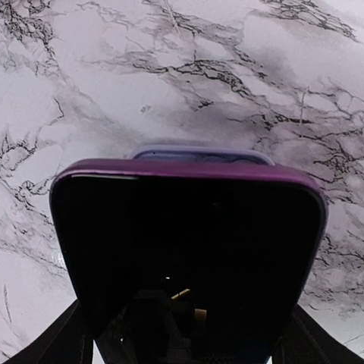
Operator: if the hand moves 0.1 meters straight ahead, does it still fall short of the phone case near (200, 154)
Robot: no
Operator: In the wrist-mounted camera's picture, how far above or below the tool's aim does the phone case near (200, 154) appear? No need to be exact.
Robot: From the hand camera's perspective, the phone case near (200, 154) is offset from the gripper centerline by 0.04 meters up.
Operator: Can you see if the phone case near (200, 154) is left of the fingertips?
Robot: no
